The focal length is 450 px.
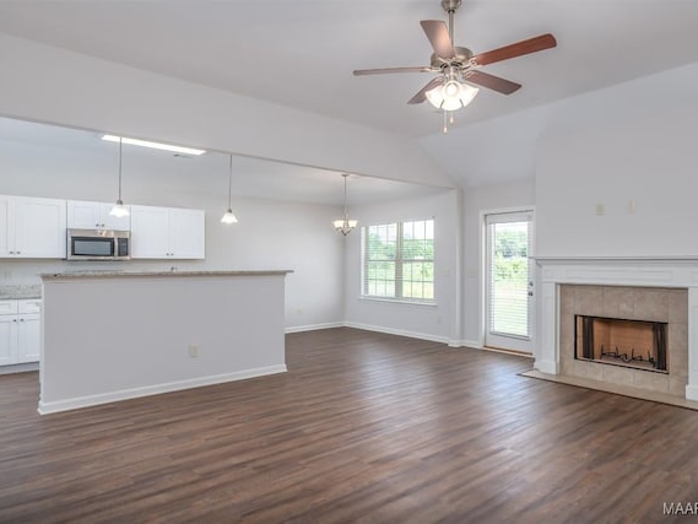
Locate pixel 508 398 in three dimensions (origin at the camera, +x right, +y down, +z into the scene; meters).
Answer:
(1.56, 1.33, 4.35)

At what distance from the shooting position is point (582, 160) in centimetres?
505

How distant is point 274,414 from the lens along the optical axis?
3911 millimetres

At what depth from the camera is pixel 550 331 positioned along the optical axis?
5313 millimetres

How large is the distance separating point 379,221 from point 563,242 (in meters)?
4.12

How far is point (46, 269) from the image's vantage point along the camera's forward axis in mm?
6123

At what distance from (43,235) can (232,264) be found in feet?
9.49

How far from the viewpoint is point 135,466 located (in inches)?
114

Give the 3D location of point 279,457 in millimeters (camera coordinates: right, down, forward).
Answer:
(-478, 1332, 3042)

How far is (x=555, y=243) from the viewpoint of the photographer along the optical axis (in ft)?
17.4

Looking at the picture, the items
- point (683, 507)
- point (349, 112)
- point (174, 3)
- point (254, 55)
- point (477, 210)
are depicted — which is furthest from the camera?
point (477, 210)

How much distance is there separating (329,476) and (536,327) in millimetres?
4061

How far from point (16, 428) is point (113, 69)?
9.94ft

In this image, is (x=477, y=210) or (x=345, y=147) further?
(x=477, y=210)

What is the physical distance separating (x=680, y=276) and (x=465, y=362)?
103 inches

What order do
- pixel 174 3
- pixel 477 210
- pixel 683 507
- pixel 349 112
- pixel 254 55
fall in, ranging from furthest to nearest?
1. pixel 477 210
2. pixel 349 112
3. pixel 254 55
4. pixel 174 3
5. pixel 683 507

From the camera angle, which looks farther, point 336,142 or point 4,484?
point 336,142

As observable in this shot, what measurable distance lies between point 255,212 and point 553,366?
18.3 feet

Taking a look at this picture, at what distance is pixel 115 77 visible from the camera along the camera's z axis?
3729 millimetres

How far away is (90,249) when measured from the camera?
6083mm

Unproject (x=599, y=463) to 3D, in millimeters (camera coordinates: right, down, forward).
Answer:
(1646, 1323, 2925)

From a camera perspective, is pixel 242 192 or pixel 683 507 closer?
pixel 683 507

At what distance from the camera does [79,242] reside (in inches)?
236
